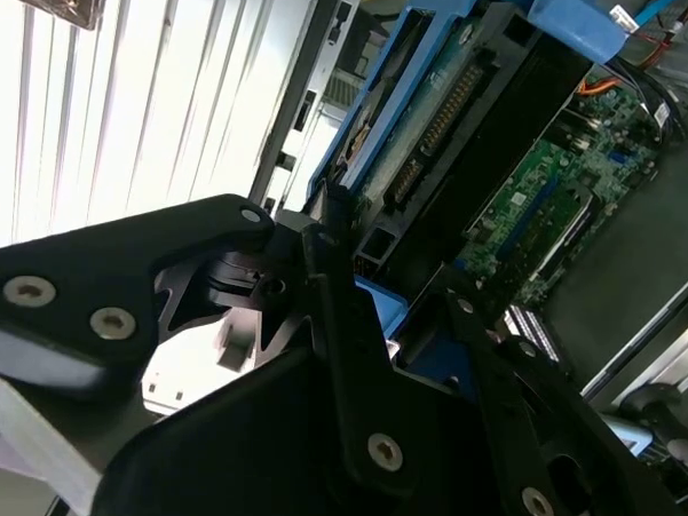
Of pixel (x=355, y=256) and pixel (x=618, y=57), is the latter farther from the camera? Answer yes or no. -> Yes
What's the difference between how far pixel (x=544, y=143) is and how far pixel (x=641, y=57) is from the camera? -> Looks like 3 in.
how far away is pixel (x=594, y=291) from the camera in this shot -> 18 in, roughly.
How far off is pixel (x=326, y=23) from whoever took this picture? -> 10 in or so.
